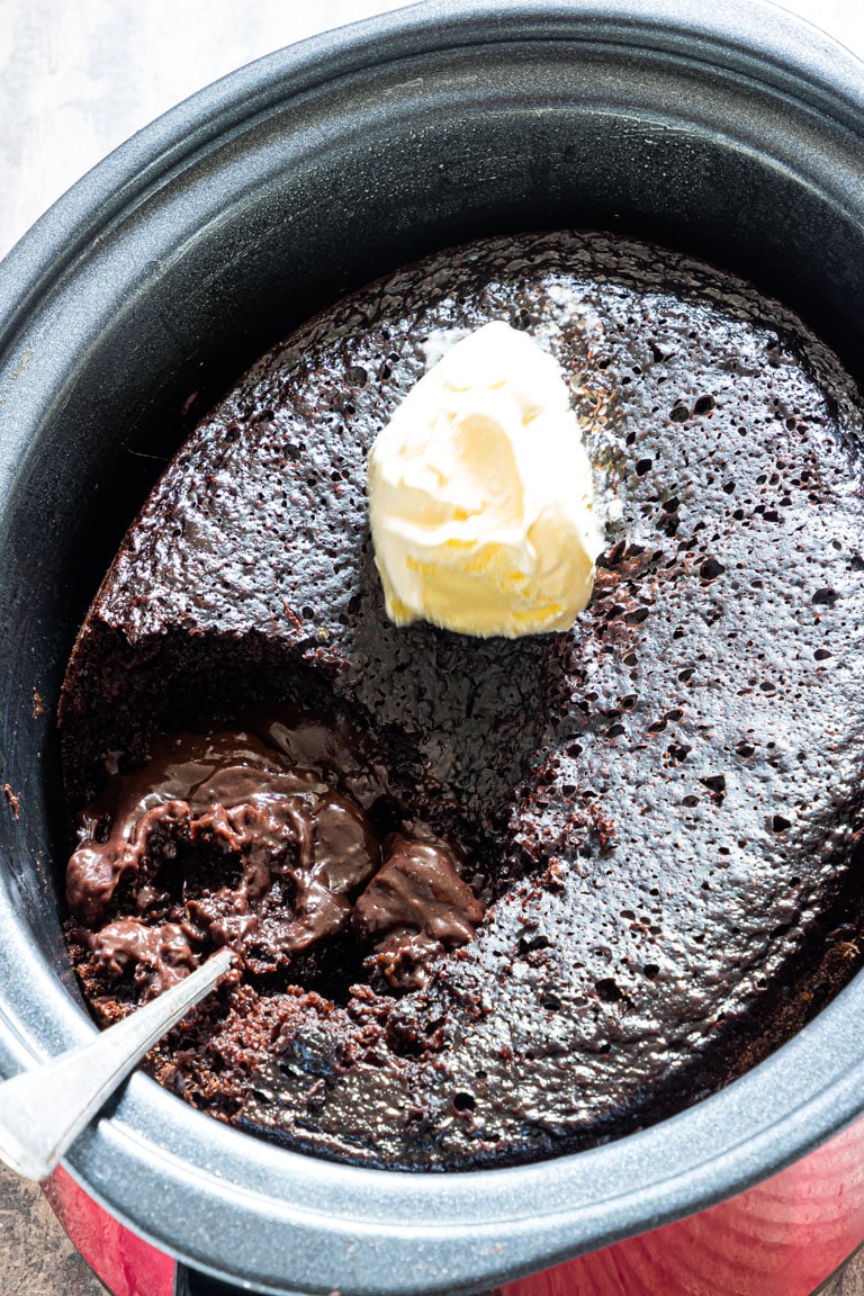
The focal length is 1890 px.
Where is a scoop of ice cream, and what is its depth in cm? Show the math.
Pixel: (486, 493)
Endpoints: (484, 636), (486, 324)
Apparent size = √((486 − 484)² + (636 − 324)²) = 312 px
True size ≈ 7.0 cm
Depth = focal length × true size / apparent size = 1890 × 7.0 / 312 = 42.4 cm
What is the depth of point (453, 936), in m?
0.425
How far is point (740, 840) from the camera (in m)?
0.413
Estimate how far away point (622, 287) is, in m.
0.466
